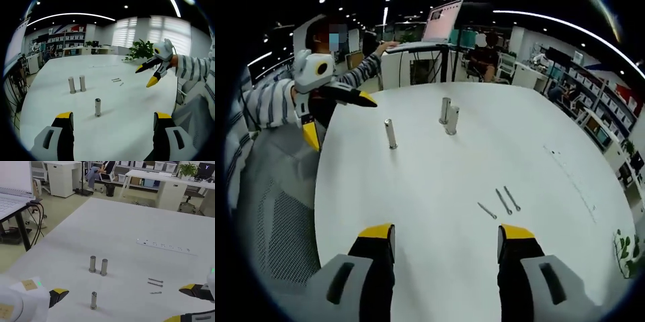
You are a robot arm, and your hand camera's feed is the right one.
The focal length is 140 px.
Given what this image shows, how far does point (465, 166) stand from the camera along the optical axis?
0.262 meters

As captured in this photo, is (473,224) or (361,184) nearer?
(473,224)

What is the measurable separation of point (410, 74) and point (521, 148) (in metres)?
1.946

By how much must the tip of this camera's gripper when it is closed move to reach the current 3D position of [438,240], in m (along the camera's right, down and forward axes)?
(-0.004, 0.044, 0.052)

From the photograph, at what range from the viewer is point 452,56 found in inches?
60.65

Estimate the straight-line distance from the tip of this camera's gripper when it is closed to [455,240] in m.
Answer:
0.072

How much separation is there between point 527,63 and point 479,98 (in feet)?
18.044

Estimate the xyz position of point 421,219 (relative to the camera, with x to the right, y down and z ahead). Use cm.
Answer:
(-2.5, 7.9, 19.5)

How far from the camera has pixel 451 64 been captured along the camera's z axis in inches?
64.98

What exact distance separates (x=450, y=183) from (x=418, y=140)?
4.71 inches

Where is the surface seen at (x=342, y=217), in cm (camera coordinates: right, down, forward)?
(-15.5, 8.6, 17.8)

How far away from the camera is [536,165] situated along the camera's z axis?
28.1cm

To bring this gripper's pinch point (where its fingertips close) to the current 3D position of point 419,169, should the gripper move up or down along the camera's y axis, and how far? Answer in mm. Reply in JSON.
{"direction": "up", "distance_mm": 54}

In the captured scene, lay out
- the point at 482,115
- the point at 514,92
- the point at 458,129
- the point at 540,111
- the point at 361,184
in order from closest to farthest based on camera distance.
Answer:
the point at 361,184 → the point at 458,129 → the point at 482,115 → the point at 540,111 → the point at 514,92

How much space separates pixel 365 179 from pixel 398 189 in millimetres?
66

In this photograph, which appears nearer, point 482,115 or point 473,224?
point 473,224

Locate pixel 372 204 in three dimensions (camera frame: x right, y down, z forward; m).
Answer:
(-0.104, 0.063, 0.201)

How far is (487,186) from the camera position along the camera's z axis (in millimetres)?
239

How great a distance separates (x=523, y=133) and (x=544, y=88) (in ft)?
11.486

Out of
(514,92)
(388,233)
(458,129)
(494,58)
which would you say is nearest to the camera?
(388,233)

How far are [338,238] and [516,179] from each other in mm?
333

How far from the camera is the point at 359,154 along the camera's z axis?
0.261 meters

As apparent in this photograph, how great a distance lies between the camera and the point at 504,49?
2588mm

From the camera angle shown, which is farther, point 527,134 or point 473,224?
point 527,134

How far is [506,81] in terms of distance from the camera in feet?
9.058

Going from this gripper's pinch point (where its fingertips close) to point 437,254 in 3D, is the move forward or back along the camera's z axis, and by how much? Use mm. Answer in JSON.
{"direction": "forward", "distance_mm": 38}

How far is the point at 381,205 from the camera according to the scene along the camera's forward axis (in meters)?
0.201
